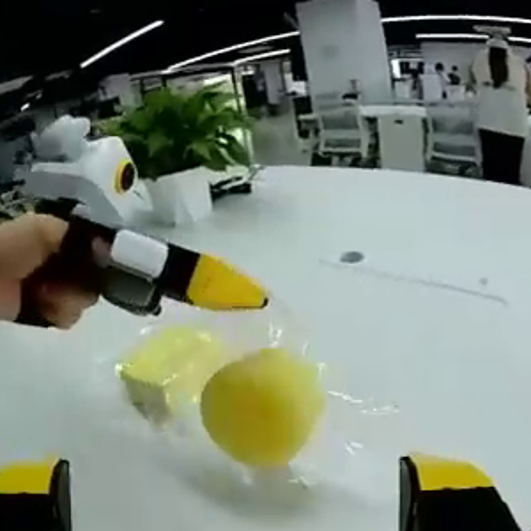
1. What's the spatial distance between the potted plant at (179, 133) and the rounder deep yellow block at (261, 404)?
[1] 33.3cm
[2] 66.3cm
[2] 66.3cm
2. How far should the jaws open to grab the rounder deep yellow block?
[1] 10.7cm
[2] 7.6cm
[2] 7.6cm
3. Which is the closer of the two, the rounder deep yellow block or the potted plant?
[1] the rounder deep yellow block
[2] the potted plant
[1] the rounder deep yellow block
